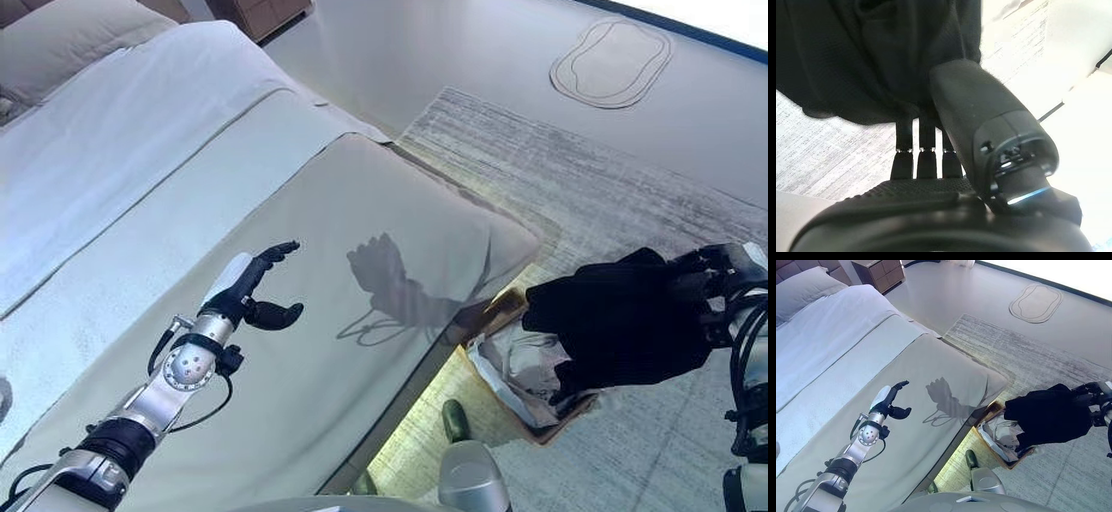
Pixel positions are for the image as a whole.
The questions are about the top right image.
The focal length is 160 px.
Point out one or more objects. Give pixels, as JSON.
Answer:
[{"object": "black cloth", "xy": [864, 52]}]

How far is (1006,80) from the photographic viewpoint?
1.629 metres

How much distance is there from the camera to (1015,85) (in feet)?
5.821
